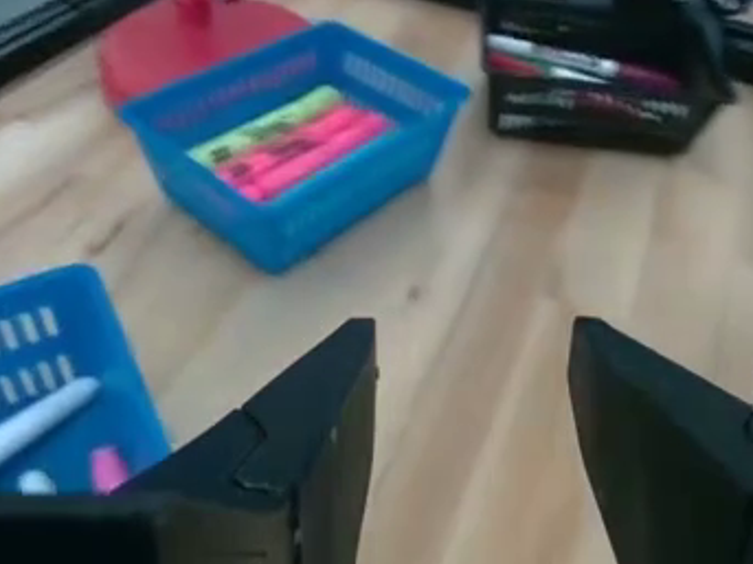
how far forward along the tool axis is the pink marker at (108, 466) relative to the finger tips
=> 112 millimetres
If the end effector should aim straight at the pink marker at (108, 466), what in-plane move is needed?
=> left by 120 millimetres; down by 110 millimetres
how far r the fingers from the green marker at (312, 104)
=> 336 millimetres
